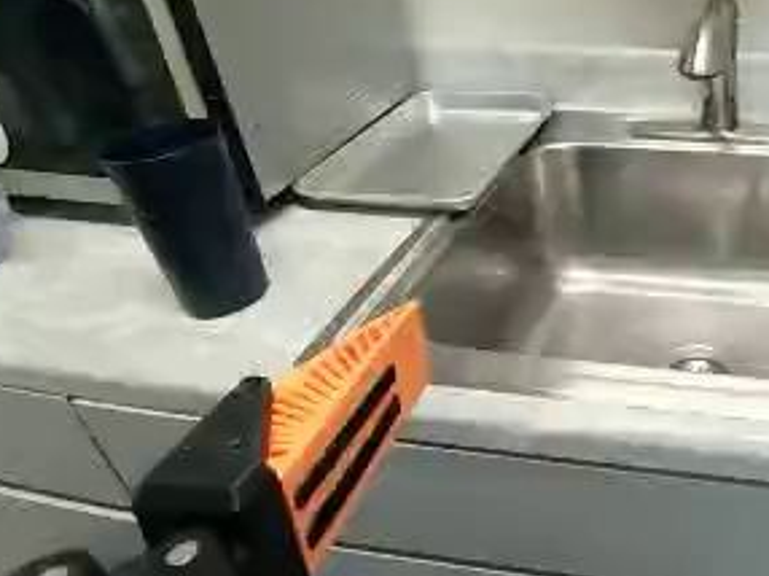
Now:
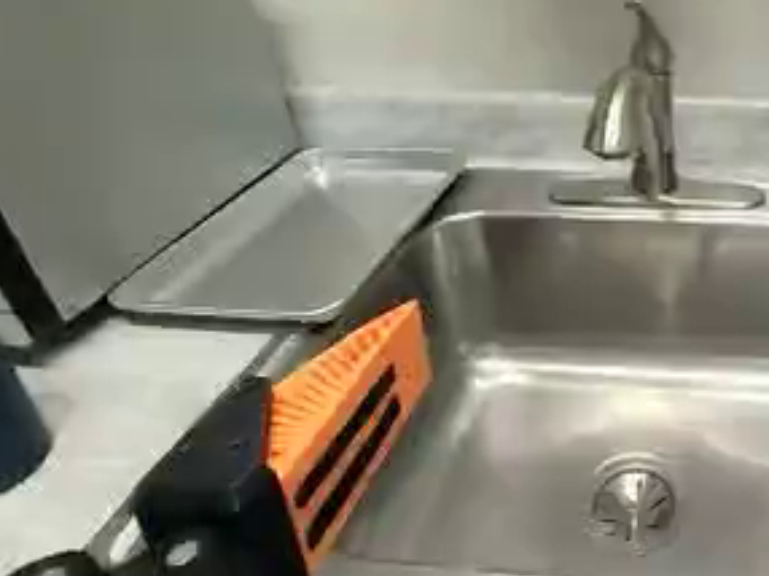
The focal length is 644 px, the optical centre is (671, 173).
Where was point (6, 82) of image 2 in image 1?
[239, 6]
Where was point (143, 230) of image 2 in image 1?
[315, 137]
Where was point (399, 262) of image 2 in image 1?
[513, 173]
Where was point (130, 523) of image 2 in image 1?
[341, 328]
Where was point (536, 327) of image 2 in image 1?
[613, 243]
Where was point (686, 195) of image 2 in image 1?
[746, 132]
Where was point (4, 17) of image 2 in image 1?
out of view
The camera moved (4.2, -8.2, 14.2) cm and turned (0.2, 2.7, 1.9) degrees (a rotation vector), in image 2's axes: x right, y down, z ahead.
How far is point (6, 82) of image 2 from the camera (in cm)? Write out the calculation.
Same point in image 1: (239, 6)
Lens distortion: too large to triangulate
Estimated depth ≈ 49.3 cm
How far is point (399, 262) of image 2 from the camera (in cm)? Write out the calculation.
Same point in image 1: (513, 173)
Lens distortion: small
Corrected for the turn = (513, 173) rotated by (-0.2, -2.7, -1.9) degrees = (481, 181)
Disparity in x = 481 − 399 = 82 px
Pixels from centre = 481 − 671 = -190 px
Depth = (focal length × move right − pixels from centre × move ahead) ÷ disparity = (644 × 4.2 − (-190) × 14.2) ÷ 82 = (2704.8 − (-2698)) ÷ 82 = 5402.8 ÷ 82 = 65.9 cm
